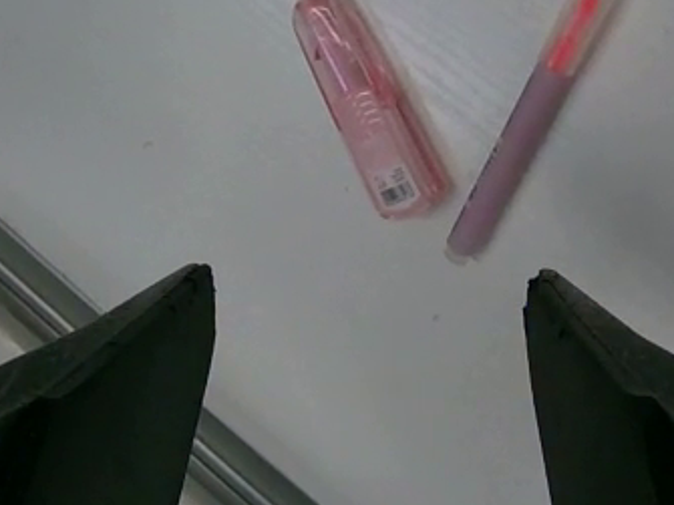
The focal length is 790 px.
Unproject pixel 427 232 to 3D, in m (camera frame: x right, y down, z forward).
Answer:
(0.034, -0.008, 0.292)

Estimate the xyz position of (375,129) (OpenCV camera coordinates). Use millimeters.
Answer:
(13, -43, 271)

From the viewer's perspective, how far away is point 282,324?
1.158 feet

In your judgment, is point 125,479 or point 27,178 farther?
point 27,178

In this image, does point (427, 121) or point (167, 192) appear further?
point (167, 192)

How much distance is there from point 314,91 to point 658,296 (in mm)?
141

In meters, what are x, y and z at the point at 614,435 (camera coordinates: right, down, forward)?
(0.031, 0.020, 0.087)

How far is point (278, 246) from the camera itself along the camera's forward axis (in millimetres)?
333

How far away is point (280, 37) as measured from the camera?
0.288 m

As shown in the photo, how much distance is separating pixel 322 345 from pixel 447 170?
107mm

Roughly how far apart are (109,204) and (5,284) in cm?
12.8

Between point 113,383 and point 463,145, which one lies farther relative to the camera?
point 463,145

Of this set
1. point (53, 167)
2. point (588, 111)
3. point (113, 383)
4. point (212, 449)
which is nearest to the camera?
point (113, 383)

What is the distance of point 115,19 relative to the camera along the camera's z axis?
0.326m

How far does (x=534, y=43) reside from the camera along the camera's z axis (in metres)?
0.240

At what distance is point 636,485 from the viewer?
0.078 metres

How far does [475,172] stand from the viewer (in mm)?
270

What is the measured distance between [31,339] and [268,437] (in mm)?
161

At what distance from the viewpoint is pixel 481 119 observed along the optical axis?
0.856 feet

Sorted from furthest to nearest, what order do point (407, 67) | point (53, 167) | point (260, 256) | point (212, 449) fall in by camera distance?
point (212, 449)
point (53, 167)
point (260, 256)
point (407, 67)

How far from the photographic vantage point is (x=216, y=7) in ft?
0.976

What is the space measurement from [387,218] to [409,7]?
75 millimetres

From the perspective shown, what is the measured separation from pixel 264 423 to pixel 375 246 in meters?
0.127
